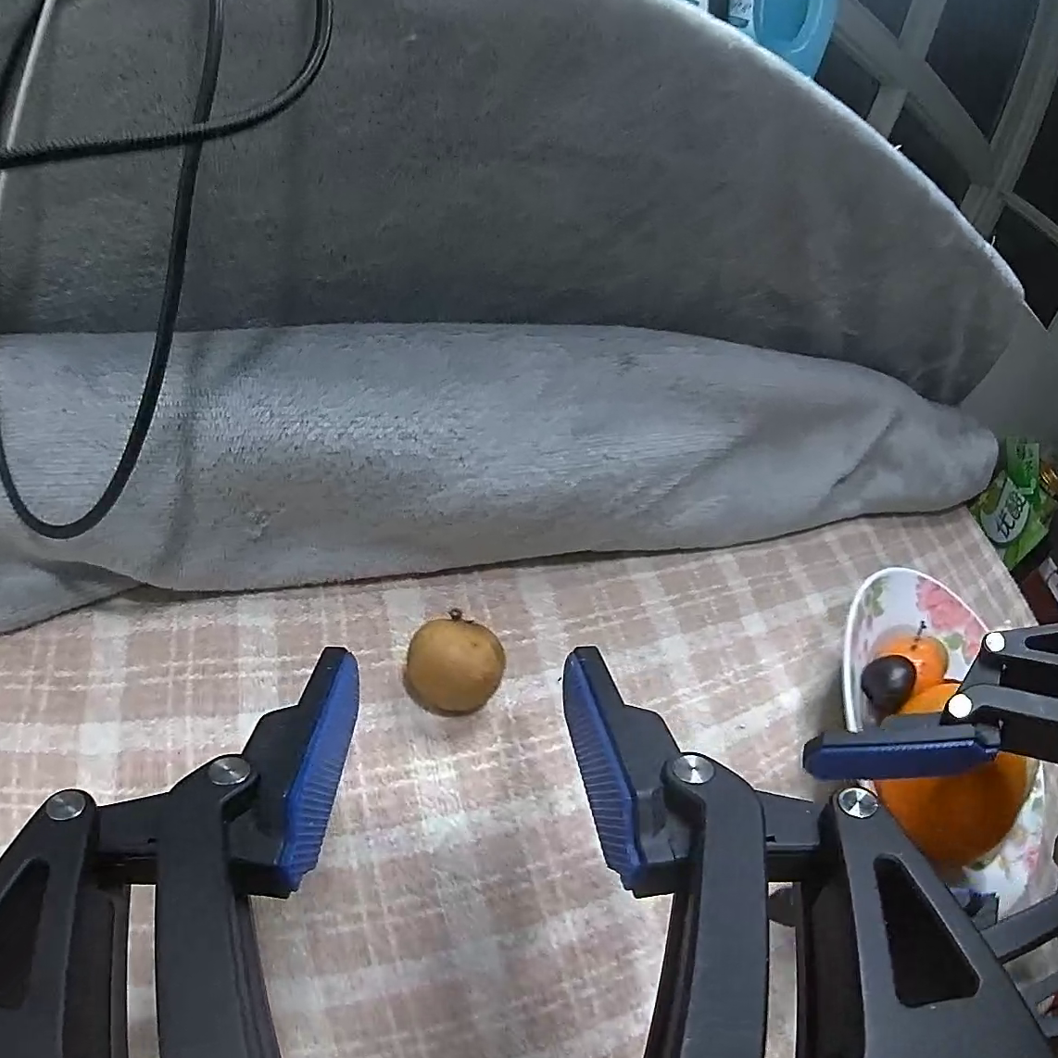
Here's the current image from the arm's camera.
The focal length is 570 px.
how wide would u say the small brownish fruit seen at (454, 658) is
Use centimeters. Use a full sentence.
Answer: Width-wise, the small brownish fruit seen at (454, 658) comes in at 2.8 cm.
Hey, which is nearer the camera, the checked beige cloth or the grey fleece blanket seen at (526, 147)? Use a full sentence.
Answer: Between the checked beige cloth and the grey fleece blanket seen at (526, 147), the one that comes first in depth is the checked beige cloth.
